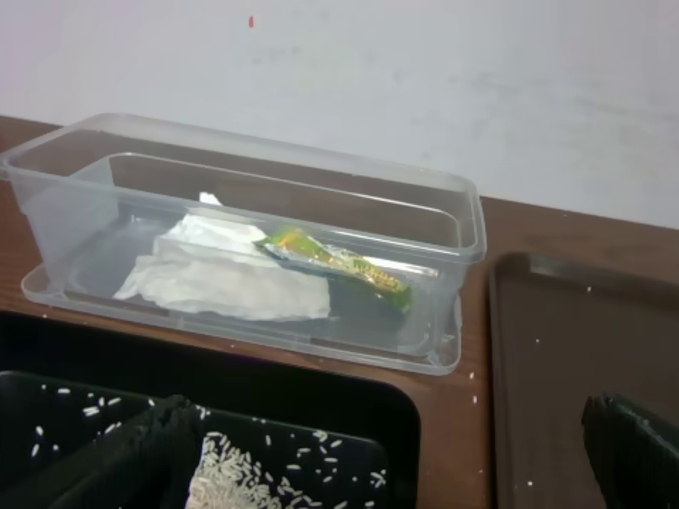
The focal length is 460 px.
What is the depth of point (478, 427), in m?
0.30
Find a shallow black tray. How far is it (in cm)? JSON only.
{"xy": [270, 400], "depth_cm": 27.9}
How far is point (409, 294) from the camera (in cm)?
32.0
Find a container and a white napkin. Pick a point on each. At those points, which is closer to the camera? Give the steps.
Container: pixel (108, 174), depth ~ 39.7 cm
White napkin: pixel (205, 273), depth ~ 34.5 cm
Compare the depths: 34.5 < 39.7
Answer: white napkin
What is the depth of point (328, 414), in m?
0.28
